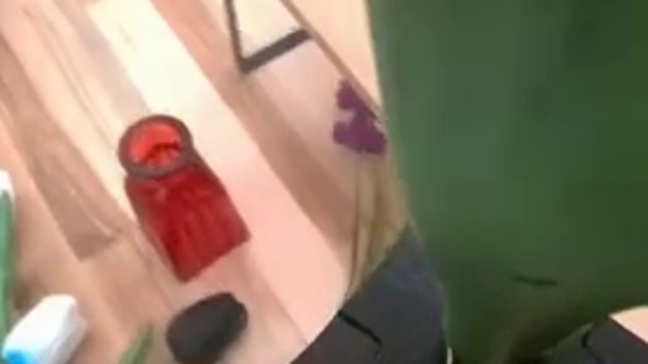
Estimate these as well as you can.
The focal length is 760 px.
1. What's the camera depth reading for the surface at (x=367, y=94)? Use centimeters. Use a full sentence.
The distance between the lens and the surface at (x=367, y=94) is 36.3 cm.
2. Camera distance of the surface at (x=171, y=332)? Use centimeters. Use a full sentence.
The surface at (x=171, y=332) sits 43.2 cm from the camera.
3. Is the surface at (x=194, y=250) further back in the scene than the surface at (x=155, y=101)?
no
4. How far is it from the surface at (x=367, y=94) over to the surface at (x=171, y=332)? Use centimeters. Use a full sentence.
The surface at (x=367, y=94) and the surface at (x=171, y=332) sit about 17.6 cm from each other.
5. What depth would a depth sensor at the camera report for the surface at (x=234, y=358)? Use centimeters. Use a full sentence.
The surface at (x=234, y=358) appears at a camera distance of 45.2 cm.
